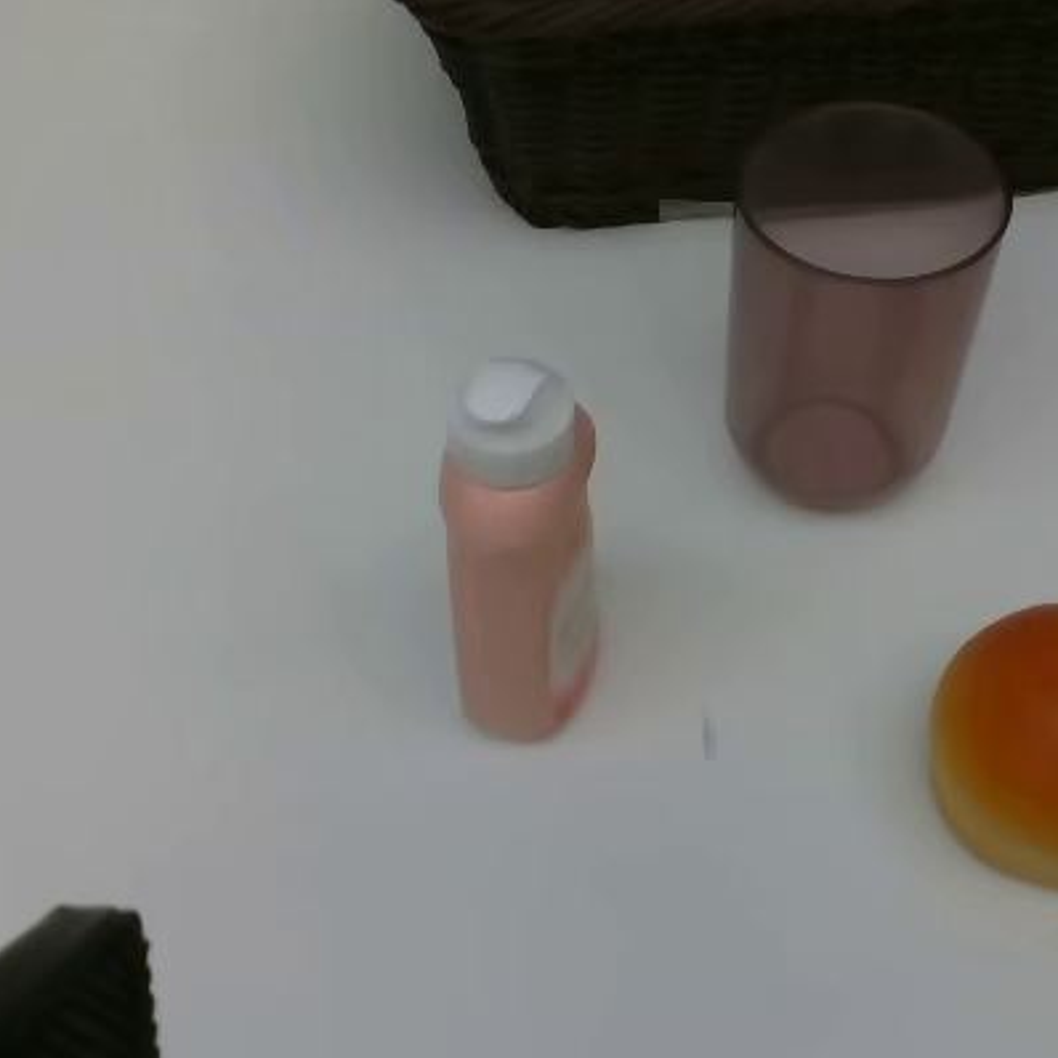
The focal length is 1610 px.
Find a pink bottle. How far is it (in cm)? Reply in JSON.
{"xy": [522, 559], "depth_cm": 35.1}
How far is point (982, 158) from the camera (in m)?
0.397
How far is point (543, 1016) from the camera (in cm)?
37.5
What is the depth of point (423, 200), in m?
0.540
